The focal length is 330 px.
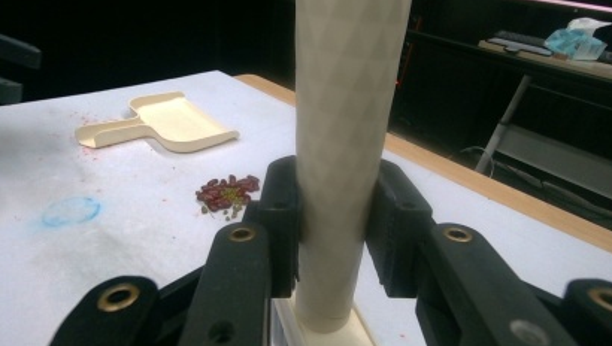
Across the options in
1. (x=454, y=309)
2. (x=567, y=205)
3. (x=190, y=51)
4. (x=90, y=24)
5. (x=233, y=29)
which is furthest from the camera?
(x=567, y=205)

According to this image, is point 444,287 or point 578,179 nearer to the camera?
point 444,287

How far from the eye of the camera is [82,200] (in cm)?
33.3

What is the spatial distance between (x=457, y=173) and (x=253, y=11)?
137.7 cm

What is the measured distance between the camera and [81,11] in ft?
3.275

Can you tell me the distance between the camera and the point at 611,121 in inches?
50.96

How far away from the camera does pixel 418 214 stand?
7.4 cm

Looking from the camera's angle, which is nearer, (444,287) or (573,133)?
(444,287)

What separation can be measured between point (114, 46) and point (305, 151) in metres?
1.303

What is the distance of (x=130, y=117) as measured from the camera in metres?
0.495

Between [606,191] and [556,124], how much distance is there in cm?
35.4

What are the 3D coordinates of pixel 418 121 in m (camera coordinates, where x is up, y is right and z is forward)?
(0.318, 0.696, 2.009)

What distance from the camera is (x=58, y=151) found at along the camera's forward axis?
39.9 cm

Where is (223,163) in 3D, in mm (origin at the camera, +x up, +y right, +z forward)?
(13, -108, 423)

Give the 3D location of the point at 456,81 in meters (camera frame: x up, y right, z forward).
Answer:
(0.485, 0.791, 1.712)

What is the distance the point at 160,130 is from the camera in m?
0.472

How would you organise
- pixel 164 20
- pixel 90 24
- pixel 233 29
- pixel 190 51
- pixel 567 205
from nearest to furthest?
pixel 90 24
pixel 164 20
pixel 190 51
pixel 233 29
pixel 567 205

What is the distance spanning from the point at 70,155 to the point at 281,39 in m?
1.361

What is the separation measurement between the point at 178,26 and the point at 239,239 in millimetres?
1431

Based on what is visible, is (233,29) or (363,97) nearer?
(363,97)

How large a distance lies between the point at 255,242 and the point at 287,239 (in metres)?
0.011

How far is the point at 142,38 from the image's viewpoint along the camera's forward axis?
118.1 centimetres

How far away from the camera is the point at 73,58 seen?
1.029 metres
